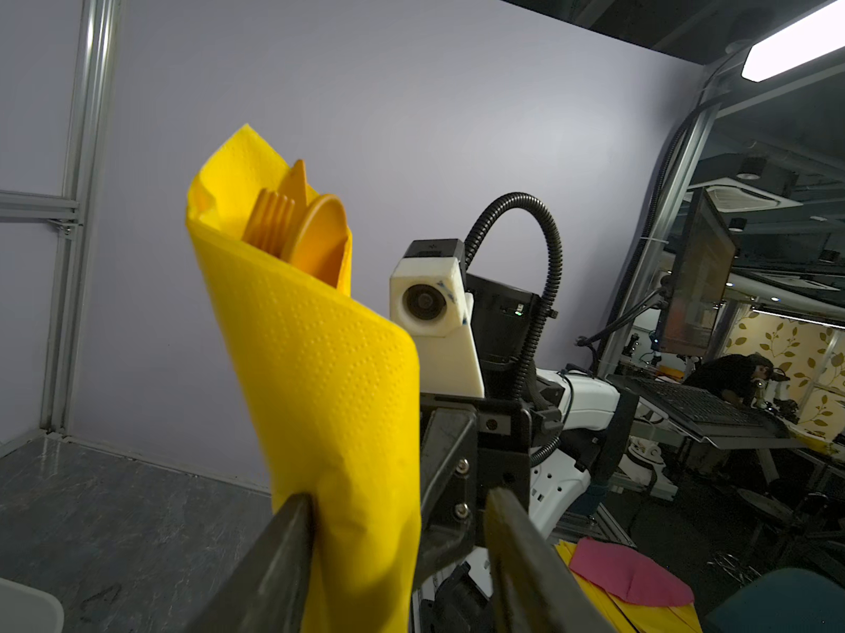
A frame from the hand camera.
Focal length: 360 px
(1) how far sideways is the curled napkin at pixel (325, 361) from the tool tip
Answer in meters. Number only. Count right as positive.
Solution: -0.014
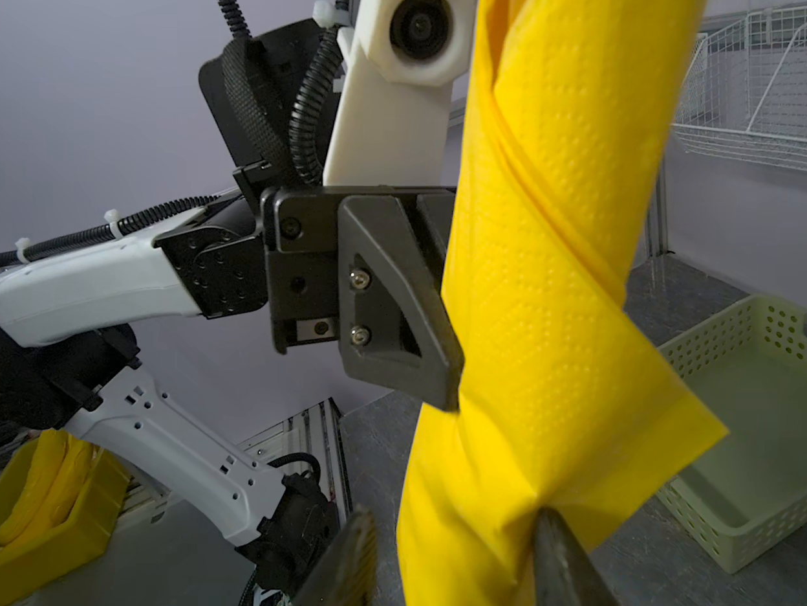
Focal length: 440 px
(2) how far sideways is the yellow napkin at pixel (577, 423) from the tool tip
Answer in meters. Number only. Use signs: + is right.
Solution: 0.025
